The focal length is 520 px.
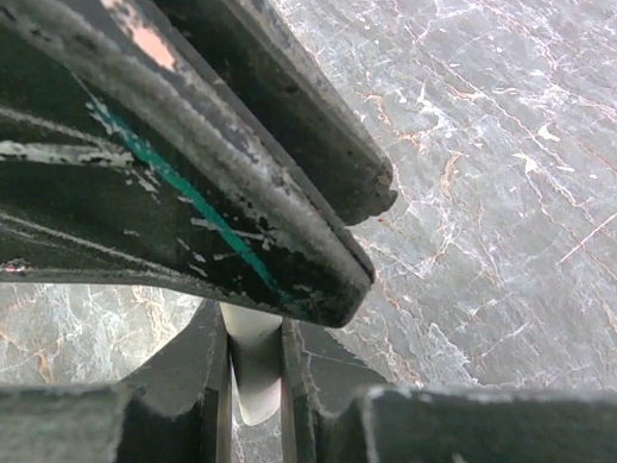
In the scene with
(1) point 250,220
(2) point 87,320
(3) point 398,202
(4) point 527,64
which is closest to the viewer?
(1) point 250,220

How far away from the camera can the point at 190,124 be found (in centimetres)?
5.0

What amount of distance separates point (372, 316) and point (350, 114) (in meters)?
0.153

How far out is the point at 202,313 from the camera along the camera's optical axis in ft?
0.380

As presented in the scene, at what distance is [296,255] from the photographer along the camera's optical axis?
6.3 cm

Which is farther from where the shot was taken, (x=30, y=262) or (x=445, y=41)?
(x=445, y=41)

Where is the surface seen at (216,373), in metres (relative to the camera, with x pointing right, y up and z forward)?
(-0.015, -0.023, 0.084)

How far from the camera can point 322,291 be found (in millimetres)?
68

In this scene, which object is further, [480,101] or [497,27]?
[497,27]

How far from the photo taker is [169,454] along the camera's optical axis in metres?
0.048

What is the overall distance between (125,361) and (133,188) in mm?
156

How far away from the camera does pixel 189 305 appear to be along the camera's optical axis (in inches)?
8.29

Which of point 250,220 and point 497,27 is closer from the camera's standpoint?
point 250,220

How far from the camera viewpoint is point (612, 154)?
0.898 feet

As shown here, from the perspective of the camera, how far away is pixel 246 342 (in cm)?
10.9

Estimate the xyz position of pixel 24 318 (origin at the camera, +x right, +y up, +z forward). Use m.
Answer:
(-0.117, -0.036, 0.201)

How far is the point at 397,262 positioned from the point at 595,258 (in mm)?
89

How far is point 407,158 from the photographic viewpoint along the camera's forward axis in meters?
0.261

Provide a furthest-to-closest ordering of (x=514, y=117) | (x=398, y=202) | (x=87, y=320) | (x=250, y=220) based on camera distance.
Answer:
(x=514, y=117), (x=398, y=202), (x=87, y=320), (x=250, y=220)

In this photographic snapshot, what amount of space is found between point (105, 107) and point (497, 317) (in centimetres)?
20.3

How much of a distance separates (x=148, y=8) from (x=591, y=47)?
335 mm

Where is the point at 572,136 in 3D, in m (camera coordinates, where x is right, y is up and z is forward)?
(0.136, 0.049, 0.277)
